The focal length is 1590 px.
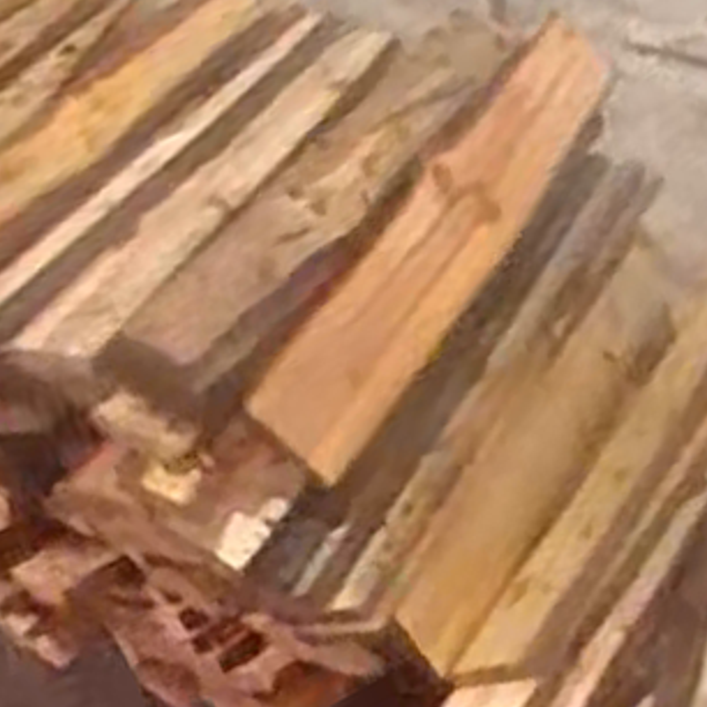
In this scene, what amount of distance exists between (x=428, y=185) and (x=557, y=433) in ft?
0.72

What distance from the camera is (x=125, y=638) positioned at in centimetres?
126.9

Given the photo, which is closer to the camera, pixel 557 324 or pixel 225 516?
pixel 225 516

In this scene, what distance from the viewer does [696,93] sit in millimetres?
2302

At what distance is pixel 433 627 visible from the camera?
44.67 inches

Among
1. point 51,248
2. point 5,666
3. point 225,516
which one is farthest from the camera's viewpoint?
point 5,666

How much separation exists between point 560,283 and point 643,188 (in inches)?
7.02

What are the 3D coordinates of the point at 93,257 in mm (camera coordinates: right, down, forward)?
(-185, -68, 1142)

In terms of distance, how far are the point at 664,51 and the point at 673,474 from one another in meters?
1.27

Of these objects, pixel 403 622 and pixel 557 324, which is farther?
pixel 557 324

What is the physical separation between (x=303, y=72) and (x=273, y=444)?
379 mm

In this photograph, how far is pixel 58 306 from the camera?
1.08m

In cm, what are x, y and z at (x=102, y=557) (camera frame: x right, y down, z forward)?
(-19.8, 16.2, 125.9)

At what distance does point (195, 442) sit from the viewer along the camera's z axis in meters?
1.05

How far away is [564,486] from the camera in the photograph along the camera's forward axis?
1.22 m

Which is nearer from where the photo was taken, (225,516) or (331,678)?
(225,516)

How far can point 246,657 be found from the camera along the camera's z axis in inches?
46.95

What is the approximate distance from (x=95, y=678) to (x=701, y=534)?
1.992 ft

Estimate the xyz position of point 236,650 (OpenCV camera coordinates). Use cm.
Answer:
(-8.8, 22.3, 119.2)

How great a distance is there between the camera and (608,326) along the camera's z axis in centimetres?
137.2

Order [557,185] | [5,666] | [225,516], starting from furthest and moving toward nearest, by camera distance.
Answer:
[5,666], [557,185], [225,516]

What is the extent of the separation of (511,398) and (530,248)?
13.4 cm

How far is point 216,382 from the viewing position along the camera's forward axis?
1076 mm
